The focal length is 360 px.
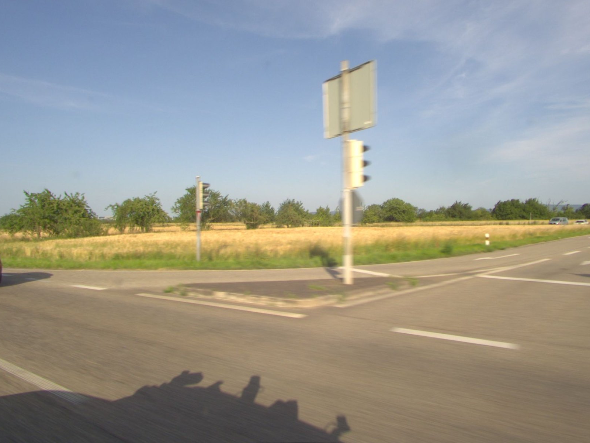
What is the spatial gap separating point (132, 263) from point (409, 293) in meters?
11.2

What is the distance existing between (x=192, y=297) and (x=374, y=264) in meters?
10.1

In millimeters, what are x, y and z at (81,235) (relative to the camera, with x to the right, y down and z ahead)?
(-21438, 1339, 36683)

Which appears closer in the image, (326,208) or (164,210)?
(164,210)

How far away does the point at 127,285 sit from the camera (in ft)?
33.6

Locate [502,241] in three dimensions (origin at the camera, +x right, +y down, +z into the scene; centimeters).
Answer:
(1723, 156, 2976)

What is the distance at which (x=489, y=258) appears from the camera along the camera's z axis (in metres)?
18.0

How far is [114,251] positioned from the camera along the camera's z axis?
58.7 feet

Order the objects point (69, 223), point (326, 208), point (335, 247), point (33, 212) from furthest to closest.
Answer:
point (326, 208) → point (69, 223) → point (33, 212) → point (335, 247)

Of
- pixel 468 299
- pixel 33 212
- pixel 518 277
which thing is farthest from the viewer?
pixel 33 212

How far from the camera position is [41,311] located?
6.82 m

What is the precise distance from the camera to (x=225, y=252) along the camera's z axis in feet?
57.3

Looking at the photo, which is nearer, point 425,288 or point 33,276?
point 425,288

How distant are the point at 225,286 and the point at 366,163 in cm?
460

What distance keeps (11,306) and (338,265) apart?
11.4 meters

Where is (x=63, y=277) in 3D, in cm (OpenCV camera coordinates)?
(-768, 179, 1212)

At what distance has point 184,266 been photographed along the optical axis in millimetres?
14616

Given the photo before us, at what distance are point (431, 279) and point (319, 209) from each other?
62.0 meters

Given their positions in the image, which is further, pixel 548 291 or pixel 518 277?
pixel 518 277

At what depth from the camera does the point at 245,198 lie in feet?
187

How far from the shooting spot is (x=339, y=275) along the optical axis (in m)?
12.4

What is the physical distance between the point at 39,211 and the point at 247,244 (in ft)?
90.7

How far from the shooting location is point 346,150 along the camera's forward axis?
9087 mm
